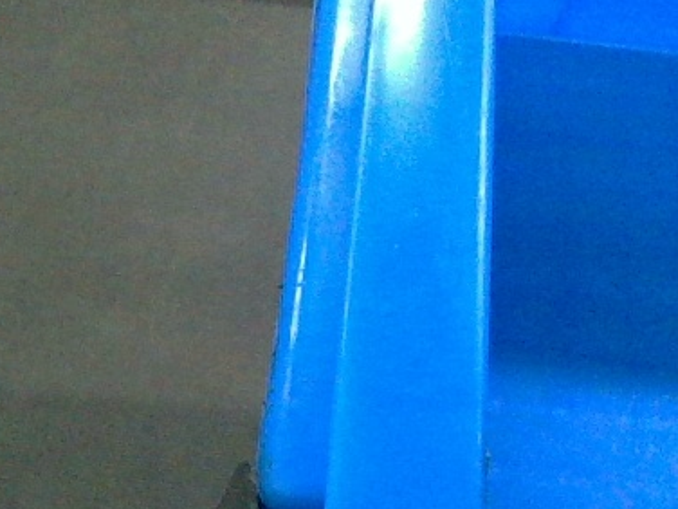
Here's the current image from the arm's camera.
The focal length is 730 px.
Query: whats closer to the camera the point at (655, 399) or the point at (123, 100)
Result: The point at (655, 399).
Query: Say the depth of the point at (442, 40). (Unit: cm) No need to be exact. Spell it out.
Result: Nine centimetres.
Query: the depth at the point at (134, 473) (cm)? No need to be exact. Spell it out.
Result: Thirty-seven centimetres.
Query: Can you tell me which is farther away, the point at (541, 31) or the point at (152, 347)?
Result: The point at (152, 347).
